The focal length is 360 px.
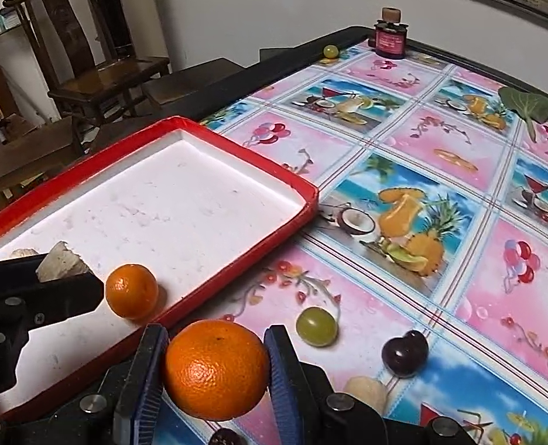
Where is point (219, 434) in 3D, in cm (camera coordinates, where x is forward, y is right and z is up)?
(16.9, -2.6, -11.4)

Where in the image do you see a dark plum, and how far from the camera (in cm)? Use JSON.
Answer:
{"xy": [404, 353], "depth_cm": 19.4}

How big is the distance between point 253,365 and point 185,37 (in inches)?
85.80

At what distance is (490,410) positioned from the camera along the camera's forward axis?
18.1 centimetres

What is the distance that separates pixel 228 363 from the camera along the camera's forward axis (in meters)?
0.10

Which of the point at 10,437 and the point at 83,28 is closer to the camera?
the point at 10,437

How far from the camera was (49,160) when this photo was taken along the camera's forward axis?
0.99m

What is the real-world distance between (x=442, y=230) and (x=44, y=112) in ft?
7.09

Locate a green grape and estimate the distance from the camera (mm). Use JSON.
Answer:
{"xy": [317, 327], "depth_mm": 214}

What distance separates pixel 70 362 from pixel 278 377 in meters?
0.18

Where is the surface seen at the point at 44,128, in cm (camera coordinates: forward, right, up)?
(111.3, -83.8, 36.8)

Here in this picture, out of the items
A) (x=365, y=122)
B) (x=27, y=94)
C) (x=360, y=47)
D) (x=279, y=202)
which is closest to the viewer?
(x=279, y=202)

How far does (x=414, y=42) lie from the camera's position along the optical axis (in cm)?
64.7

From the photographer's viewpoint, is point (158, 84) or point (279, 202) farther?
point (158, 84)

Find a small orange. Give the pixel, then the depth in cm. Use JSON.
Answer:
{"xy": [132, 291], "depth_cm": 21.4}

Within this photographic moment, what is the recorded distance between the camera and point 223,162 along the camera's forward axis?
35.8cm

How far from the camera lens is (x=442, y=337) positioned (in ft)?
0.73

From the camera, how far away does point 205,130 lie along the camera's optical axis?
359 millimetres

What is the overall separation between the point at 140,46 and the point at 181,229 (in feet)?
6.18

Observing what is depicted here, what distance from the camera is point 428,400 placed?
0.19 metres
